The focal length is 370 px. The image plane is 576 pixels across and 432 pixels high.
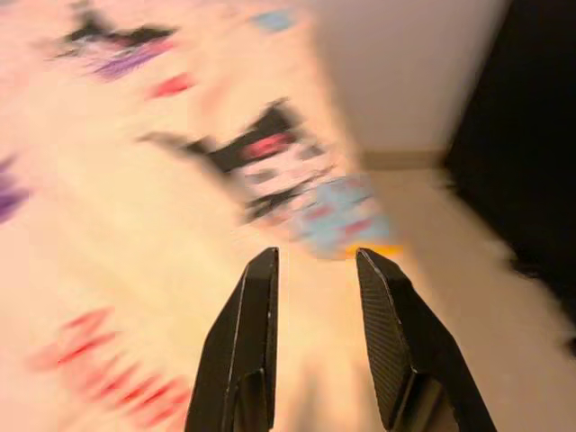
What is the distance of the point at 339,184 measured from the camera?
15.54 inches

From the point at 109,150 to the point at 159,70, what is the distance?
253mm

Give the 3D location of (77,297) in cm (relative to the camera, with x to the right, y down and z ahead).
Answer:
(-14.8, 6.0, 25.8)

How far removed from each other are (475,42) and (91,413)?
3.469 ft

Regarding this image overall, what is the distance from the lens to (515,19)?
0.82m

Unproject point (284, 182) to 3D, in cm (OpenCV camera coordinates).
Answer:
(-0.3, -3.1, 38.6)

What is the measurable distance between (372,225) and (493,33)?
803 millimetres

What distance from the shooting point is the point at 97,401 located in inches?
8.06

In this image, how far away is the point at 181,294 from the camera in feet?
0.86

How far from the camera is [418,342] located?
7.3cm

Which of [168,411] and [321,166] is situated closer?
[168,411]

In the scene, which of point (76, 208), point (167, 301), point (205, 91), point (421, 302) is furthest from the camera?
point (205, 91)

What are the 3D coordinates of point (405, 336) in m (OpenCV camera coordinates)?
(0.024, 0.025, 0.074)

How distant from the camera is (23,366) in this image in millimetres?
219

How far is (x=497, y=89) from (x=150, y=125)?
0.80 m

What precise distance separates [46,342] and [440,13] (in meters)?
0.99

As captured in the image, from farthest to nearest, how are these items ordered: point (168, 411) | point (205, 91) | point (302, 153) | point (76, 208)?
point (205, 91), point (302, 153), point (76, 208), point (168, 411)

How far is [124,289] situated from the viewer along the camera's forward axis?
266 millimetres

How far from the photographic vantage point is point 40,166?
39.4cm

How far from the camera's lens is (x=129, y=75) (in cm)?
59.7

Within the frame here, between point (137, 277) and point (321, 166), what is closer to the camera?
point (137, 277)

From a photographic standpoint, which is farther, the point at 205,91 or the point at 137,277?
the point at 205,91

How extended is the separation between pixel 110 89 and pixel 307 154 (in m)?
0.34
